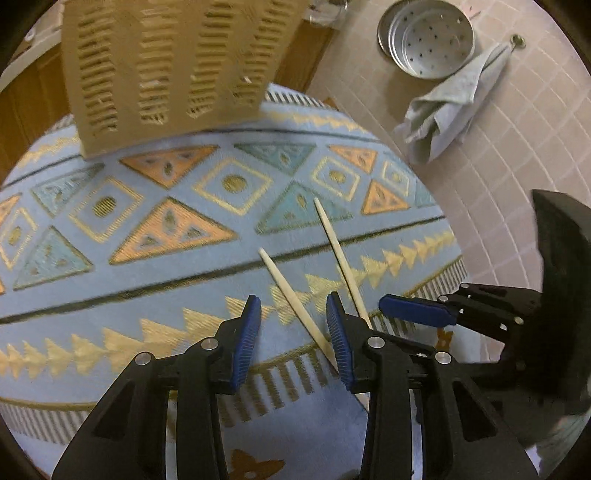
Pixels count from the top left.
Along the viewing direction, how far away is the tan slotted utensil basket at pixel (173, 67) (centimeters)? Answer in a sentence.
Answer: The camera is 10 cm from the tan slotted utensil basket at pixel (173, 67).
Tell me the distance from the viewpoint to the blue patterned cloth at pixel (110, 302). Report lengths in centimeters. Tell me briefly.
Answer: Looks like 10 cm.
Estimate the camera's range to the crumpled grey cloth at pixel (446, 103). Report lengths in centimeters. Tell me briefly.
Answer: Somewhere near 31 cm.
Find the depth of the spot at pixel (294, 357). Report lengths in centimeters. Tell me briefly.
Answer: Maybe 13 cm.
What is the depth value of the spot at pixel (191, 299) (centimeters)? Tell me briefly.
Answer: 12 cm or so.
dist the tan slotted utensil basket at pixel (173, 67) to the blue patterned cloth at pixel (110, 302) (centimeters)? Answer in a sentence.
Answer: My estimate is 16 cm.
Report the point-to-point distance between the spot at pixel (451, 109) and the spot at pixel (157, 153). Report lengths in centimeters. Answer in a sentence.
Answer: I'd say 49 cm.
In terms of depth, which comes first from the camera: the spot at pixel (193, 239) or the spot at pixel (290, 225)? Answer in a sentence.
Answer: Pretty sure it's the spot at pixel (193, 239).
